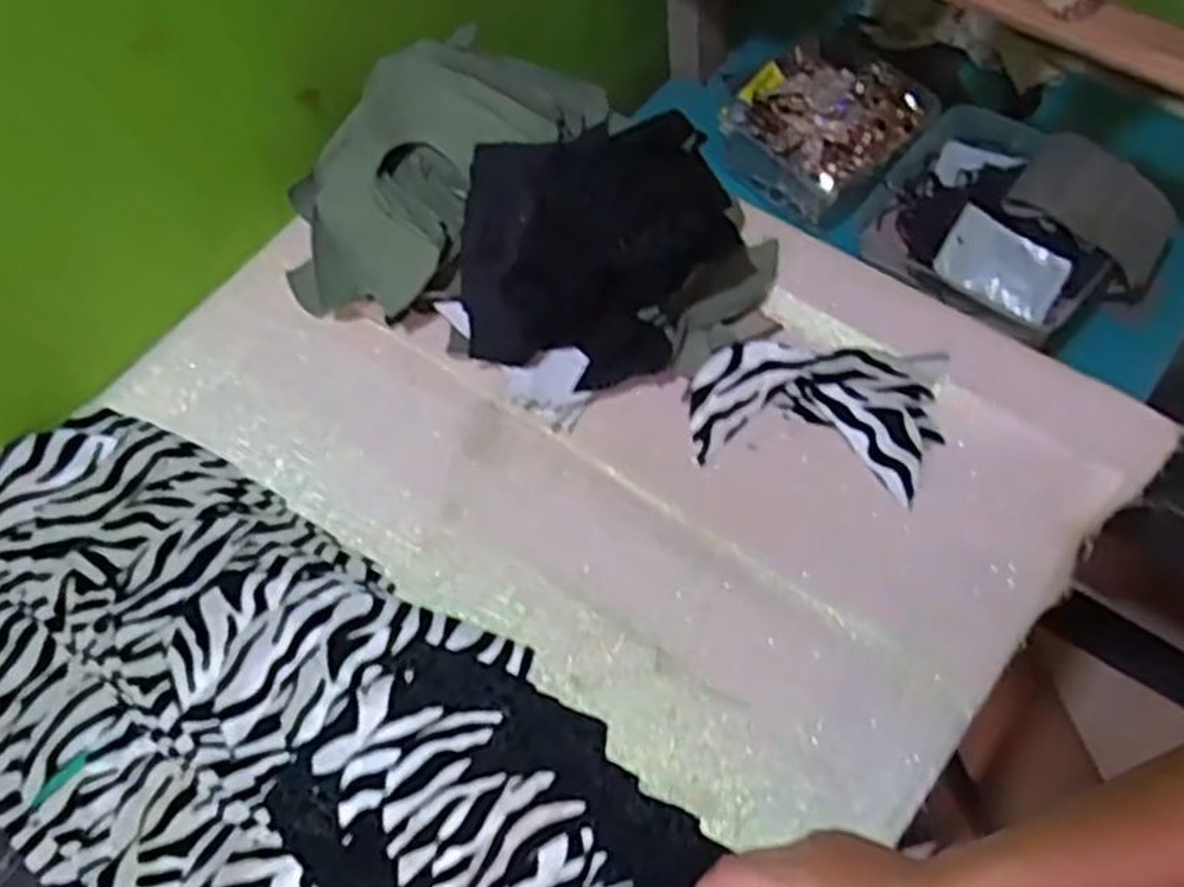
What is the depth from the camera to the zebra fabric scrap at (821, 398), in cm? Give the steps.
Opposite edges: (687, 389), (943, 441)
Real size across the view ~ 17.4 cm
Size in pixels = sqrt((943 - 687)**2 + (441 - 389)**2) = 261 px
Focal length ~ 940 px
Depth = focal length * real size / size in pixels = 940 * 17.4 / 261 = 62.7 cm
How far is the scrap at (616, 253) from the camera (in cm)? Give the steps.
Opposite edges: (459, 250), (742, 248)
Real size across the view ~ 19.6 cm
Size in pixels = sqrt((742 - 459)**2 + (250 - 248)**2) = 283 px
Depth = focal length * real size / size in pixels = 940 * 19.6 / 283 = 65.1 cm
